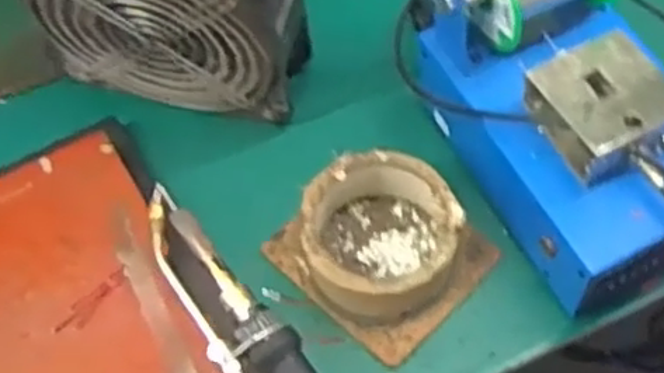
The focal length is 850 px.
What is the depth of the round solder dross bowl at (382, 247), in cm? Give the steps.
Edges: (382, 149), (382, 324)
Actual size ~ 10.1 cm
Size in the image = 324 - 149 = 175 px
Distance from the camera = focal length * actual size / size in the image = 850 * 10.1 / 175 = 49.1 cm
